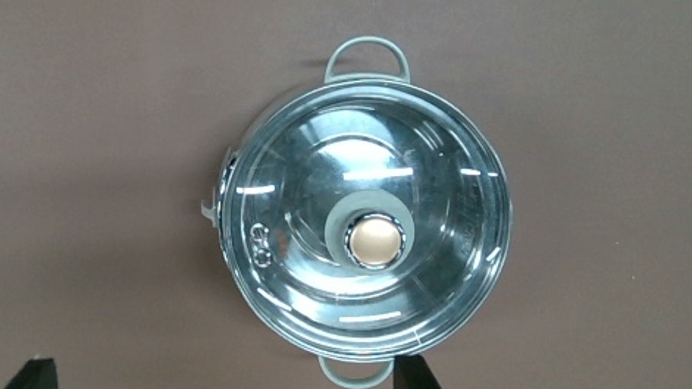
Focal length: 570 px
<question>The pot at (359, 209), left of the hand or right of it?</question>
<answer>right</answer>
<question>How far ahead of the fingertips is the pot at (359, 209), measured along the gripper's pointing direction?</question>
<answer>about 27.0 cm</answer>
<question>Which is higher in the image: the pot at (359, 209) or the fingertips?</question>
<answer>the pot at (359, 209)</answer>
